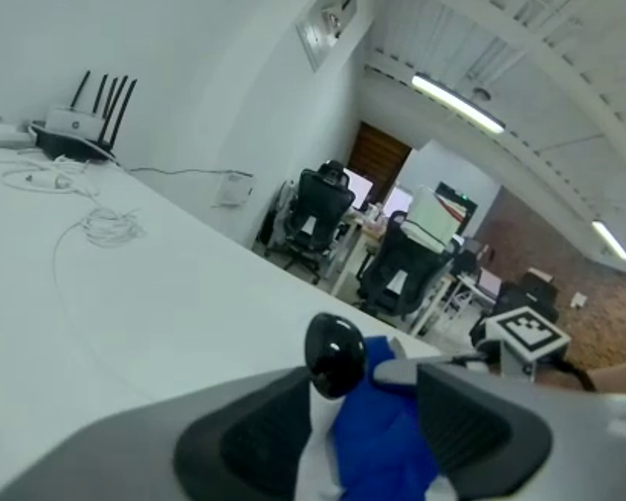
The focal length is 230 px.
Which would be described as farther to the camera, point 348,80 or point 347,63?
point 348,80

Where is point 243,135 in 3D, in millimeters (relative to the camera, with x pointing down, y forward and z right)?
(-584, 1114, -366)

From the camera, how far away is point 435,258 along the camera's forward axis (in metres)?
1.313

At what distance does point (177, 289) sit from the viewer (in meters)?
0.281

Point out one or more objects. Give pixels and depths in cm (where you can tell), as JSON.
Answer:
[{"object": "cloth", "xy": [383, 455], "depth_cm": 13.6}, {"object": "router", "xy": [83, 130]}]

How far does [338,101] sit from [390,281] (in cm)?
229.0

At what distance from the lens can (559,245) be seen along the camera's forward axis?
328.4 centimetres

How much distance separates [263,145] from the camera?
134.8 cm

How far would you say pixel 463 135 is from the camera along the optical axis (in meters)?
2.821

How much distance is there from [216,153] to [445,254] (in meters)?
1.395

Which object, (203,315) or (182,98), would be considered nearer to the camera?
(203,315)

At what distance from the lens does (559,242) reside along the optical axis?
327.4 centimetres

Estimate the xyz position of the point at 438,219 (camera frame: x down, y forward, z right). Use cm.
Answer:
(-18.0, 115.3, 69.4)

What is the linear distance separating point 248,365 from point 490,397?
8.72 inches

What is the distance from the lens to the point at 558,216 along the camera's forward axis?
2.623 metres

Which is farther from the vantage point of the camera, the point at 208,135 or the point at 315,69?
the point at 315,69

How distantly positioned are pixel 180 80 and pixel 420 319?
2337 mm

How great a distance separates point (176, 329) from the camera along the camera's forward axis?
0.737 ft
